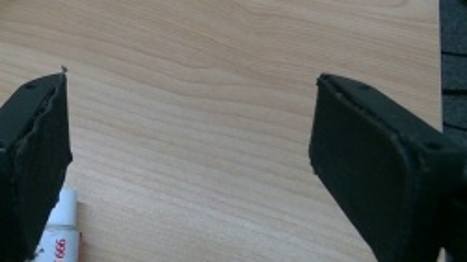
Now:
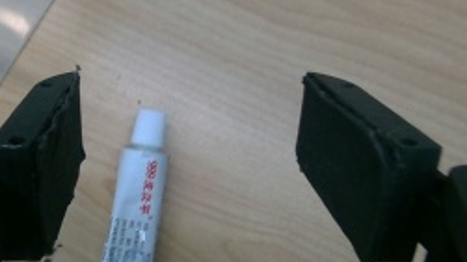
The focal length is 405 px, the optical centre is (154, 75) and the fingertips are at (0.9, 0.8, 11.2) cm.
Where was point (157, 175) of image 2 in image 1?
[66, 254]
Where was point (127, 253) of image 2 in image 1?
out of view
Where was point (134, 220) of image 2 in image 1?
out of view
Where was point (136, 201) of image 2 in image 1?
out of view
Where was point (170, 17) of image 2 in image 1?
[80, 101]
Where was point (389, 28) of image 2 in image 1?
[283, 86]
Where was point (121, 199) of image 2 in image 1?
out of view
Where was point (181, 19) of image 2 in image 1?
[91, 101]
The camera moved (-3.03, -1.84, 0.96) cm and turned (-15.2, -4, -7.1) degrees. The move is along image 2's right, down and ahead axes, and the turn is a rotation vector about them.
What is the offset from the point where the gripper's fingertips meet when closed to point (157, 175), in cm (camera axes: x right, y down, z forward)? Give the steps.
Same point in image 1: (66, 254)
Lens distortion: small
Without the rotation = (66, 254) rotated by (15.2, 4, 7.1) degrees = (87, 126)
Disparity in x = 87 - 157 = -70 px
Pixels from centre = 87 - 154 = -67 px
Depth = (focal length × move right - pixels from centre × move ahead) / disparity = (405 × (-3.03) - (-67) × 0.96) / (-70) = (-1227.15 - (-64.32)) / (-70) = -1162.83 / (-70) = 16.6 cm
Right of the camera = (x - centre x) × depth / focal length = (157 - 154) × 16.6 / 405 = 0.1 cm
Down from the camera = (y - centre y) × depth / focal length = (175 - 75) × 16.6 / 405 = 4.1 cm
Offset = (right, down, depth) - fingertips = (0.1, 4.1, 16.6) - (0.9, 0.8, 11.2) = (-0.8, 3.3, 5.4) cm
Between the fingers? no
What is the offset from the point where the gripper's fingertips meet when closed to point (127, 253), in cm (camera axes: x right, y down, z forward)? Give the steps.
Same point in image 1: out of view, so can't triangulate
Depth ≈ 15.7 cm
Right of the camera = (x - centre x) × depth / focal length = (127 - 154) × 15.7 / 405 = -1.0 cm
Down from the camera = (y - centre y) × depth / focal length = (253 - 75) × 15.7 / 405 = 6.9 cm
Offset = (right, down, depth) - fingertips = (-1.0, 6.9, 15.7) - (0.9, 0.8, 11.2) = (-1.9, 6.1, 4.5) cm
Between the fingers? no
